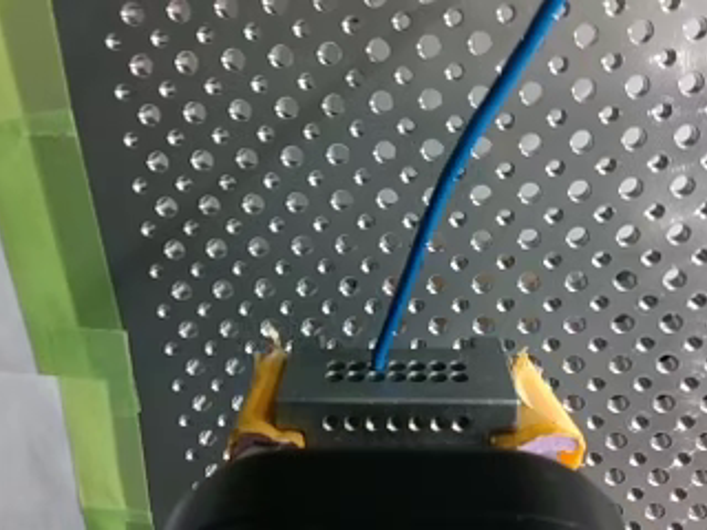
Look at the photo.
the dark connector @ (396,391) distance from viewpoint: 11.3 centimetres
the point at (51,188) distance from lens: 31.1 centimetres
camera depth of the point at (597,427): 30.5 centimetres
the dark connector @ (396,391) ↔ the point at (51,188) distance: 25.0 centimetres
lens-to-point at (279,310) distance: 31.2 centimetres
the point at (334,58) z distance from camera: 27.3 centimetres
the point at (383,34) depth estimate: 26.6 centimetres
lens-to-point at (544,71) distance: 26.0 centimetres
